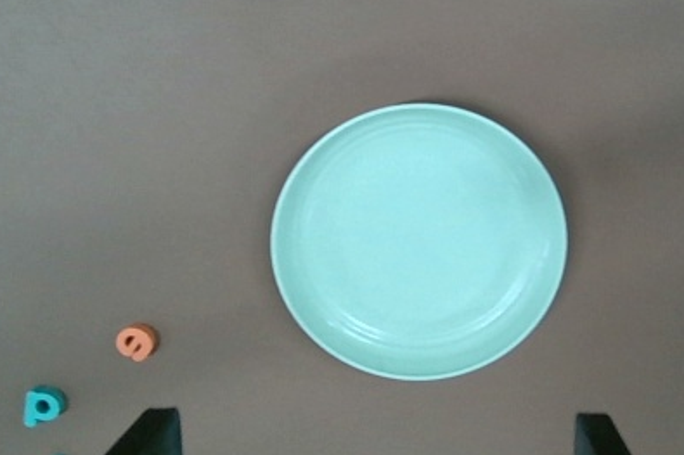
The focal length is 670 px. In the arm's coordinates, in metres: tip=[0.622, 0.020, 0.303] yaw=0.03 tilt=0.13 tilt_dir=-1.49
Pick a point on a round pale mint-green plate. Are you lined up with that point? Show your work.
Round pale mint-green plate: pixel (418, 232)
Spot straight below the gripper: (404, 165)
Offset right in the image ~ 0.008 m
Offset up in the image ~ -0.048 m
Image right, in the arm's axes = (cos(yaw), sin(yaw)) = (cos(0.03), sin(0.03)) = (1.000, 0.030)
Image up, in the arm's axes = (-sin(yaw), cos(yaw)) = (-0.030, 1.000)
Move = offset right * image right + offset up * image up = 0.008 * (1.000, 0.030) + (-0.048) * (-0.030, 1.000) = (0.009, -0.048) m
New position = tip + move = (0.622, 0.020) + (0.009, -0.048) = (0.631, -0.028) m
Length of the move = sqrt(0.009**2 + (-0.048)**2) = 0.049 m
Lined up (within 0.02 m)? 0.049 >= 0.02, so no
